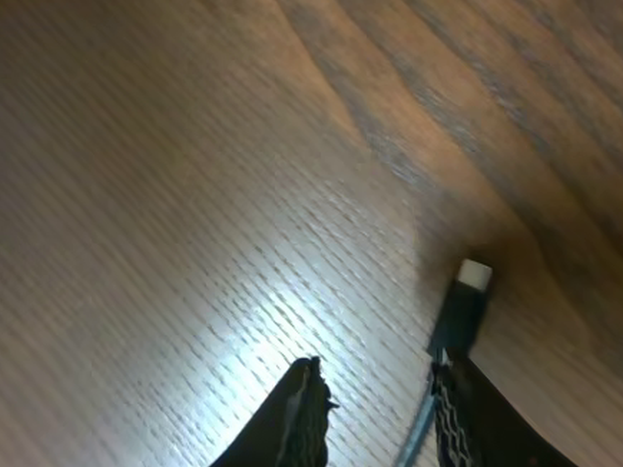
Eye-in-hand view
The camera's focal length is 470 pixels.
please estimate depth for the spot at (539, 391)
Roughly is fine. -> Looks like 13cm.
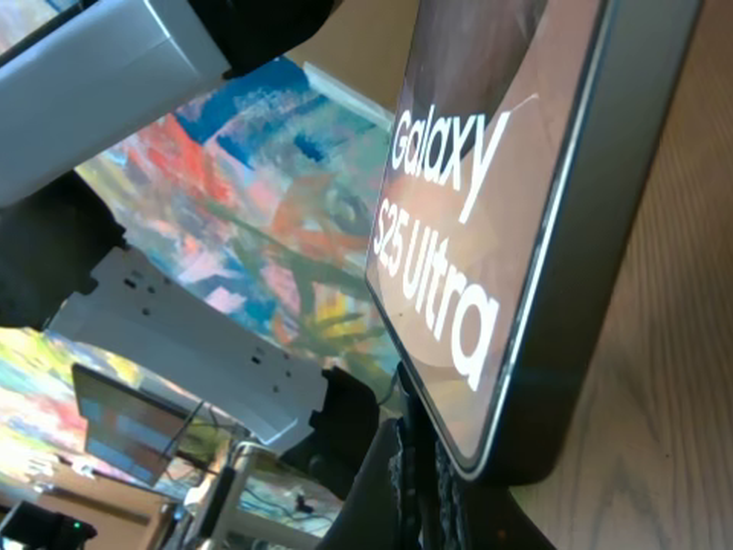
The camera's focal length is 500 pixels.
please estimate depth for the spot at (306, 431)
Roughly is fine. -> Looks like 41cm.
